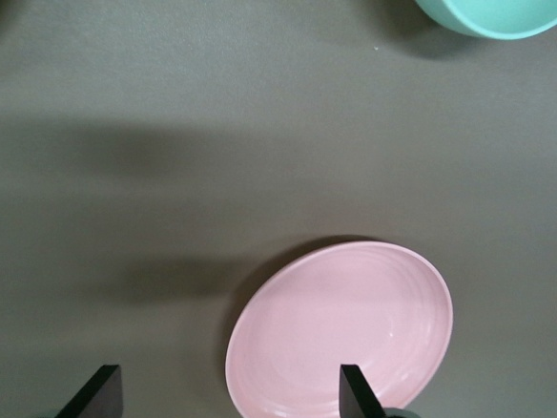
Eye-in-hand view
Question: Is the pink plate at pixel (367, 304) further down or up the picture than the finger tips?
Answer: The pink plate at pixel (367, 304) is further up in the picture.

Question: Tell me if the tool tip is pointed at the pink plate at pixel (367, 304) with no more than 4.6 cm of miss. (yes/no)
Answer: no

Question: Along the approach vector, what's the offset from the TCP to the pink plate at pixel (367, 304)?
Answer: About 15.4 cm, forward only.

